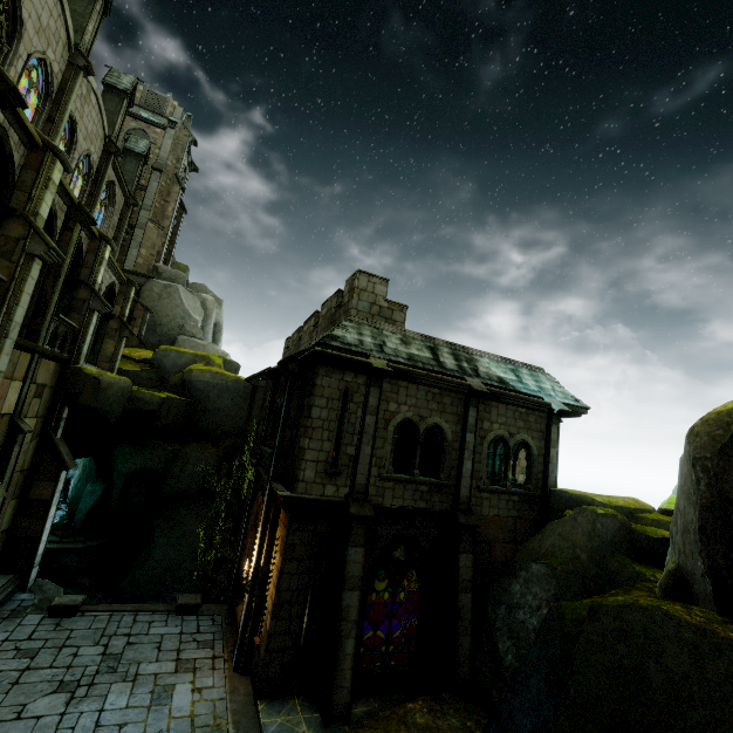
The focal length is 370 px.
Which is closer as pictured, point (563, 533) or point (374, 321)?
point (563, 533)

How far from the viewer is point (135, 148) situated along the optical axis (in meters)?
28.1

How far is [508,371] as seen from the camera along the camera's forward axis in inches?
598

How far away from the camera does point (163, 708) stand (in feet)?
31.4

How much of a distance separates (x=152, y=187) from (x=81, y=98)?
1323 cm

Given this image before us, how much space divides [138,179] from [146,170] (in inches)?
143

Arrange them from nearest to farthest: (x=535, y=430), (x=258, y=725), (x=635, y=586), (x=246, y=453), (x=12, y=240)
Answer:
(x=635, y=586), (x=258, y=725), (x=12, y=240), (x=535, y=430), (x=246, y=453)

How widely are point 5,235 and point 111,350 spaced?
1206 cm

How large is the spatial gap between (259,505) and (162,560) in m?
7.82

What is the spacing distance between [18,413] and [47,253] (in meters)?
5.86

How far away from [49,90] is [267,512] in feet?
64.4

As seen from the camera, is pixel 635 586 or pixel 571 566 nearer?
pixel 635 586

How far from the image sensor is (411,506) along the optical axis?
1191 cm

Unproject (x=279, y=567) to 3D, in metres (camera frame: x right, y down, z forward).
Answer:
(-2.49, 5.72, 10.71)

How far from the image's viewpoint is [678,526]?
6.31 meters

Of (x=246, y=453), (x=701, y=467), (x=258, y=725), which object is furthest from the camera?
(x=246, y=453)

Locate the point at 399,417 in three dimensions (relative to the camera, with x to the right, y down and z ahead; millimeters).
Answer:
(1074, 1643, 12085)

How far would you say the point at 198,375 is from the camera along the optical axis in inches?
893

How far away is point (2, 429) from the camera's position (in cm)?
1197

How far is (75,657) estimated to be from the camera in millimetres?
10968

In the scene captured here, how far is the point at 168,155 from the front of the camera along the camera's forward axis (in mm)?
32296

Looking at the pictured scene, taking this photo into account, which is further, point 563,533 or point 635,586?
point 563,533

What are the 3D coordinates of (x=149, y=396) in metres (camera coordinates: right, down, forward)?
(-10.98, 1.51, 19.01)
